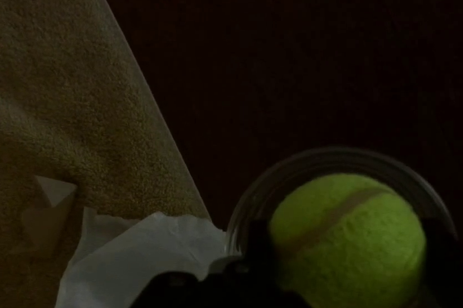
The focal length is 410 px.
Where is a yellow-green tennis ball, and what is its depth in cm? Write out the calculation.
Location: (344, 225)
Endpoints: (285, 198), (413, 297)
Apparent size = sqrt((413 - 285)**2 + (297 - 198)**2) = 162 px
Real size ~ 5.7 cm
Depth = focal length * real size / apparent size = 410 * 5.7 / 162 = 14.4 cm
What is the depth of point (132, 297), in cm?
26.7
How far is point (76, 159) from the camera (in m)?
0.291
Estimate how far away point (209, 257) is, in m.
0.255
